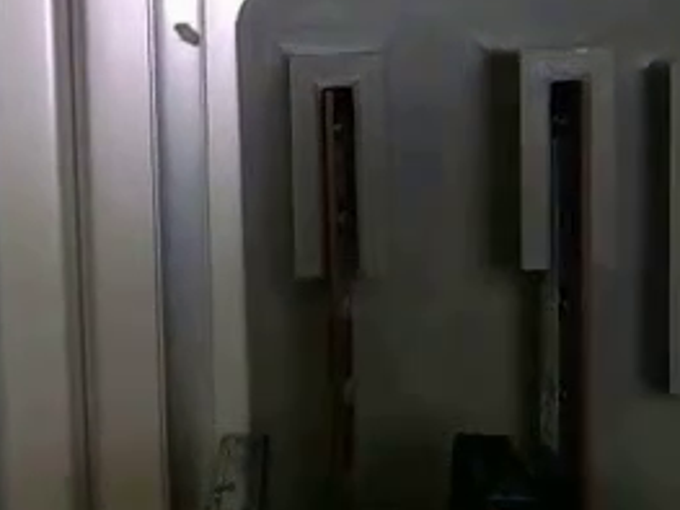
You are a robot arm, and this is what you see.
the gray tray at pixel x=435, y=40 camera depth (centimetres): 17.9
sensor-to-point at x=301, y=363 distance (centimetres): 19.0
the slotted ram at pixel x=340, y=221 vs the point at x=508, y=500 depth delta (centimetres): 4.6
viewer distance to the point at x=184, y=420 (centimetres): 19.9
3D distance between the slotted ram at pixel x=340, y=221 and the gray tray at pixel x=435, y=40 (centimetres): 3.6
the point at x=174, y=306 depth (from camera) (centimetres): 19.5
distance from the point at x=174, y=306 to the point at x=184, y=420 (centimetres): 2.2
